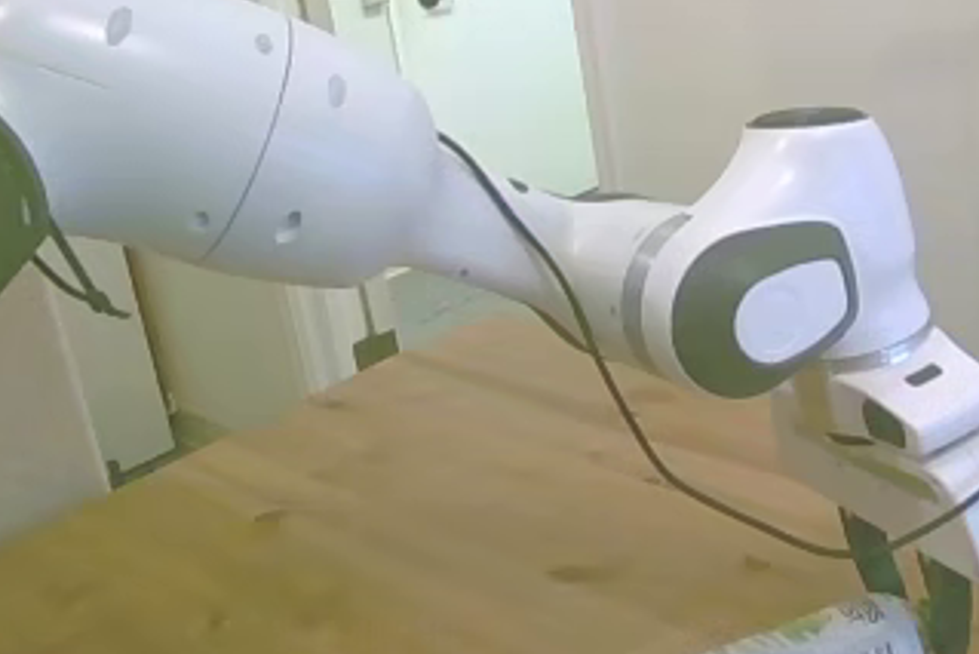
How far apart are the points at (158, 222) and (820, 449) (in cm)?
43.4
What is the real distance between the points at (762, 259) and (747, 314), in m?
0.028
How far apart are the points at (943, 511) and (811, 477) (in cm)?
13.8
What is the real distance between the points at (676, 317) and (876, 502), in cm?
20.5
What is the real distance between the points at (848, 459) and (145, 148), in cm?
44.4
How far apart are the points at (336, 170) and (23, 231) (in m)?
0.111
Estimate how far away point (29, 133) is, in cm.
41.9
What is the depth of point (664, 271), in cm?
60.0
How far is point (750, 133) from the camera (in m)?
0.650
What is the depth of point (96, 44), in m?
0.429
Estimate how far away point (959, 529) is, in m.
0.635
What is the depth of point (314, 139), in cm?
46.3
